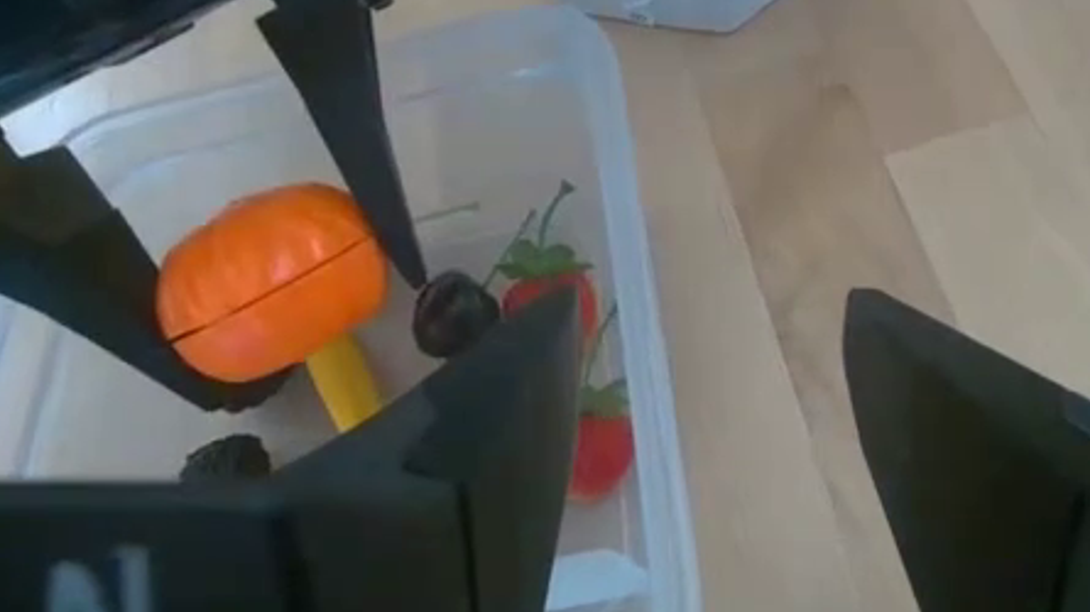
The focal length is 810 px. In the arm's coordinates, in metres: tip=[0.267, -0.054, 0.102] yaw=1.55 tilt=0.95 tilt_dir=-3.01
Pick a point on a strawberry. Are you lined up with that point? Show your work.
Strawberry: pixel (601, 461)
Spot straight below the gripper: (770, 526)
Gap right in the image ≈ -0.039 m
Gap up in the image ≈ 0.013 m
Image right, in the arm's axes = (cos(yaw), sin(yaw)) = (cos(1.55), sin(1.55)) = (0.021, 1.000)
Image up, in the arm's axes = (-sin(yaw), cos(yaw)) = (-1.000, 0.021)
Move = gap right · image right + gap up · image up = -0.039 · (0.021, 1.000) + 0.013 · (-1.000, 0.021) = (-0.014, -0.039) m
New position = tip + move = (0.267, -0.054) + (-0.014, -0.039) = (0.253, -0.093) m
Distance to move = √((-0.014)² + (-0.039)²) = 0.041 m
Lined up (within 0.02 m)? 0.041 ≥ 0.02, so no
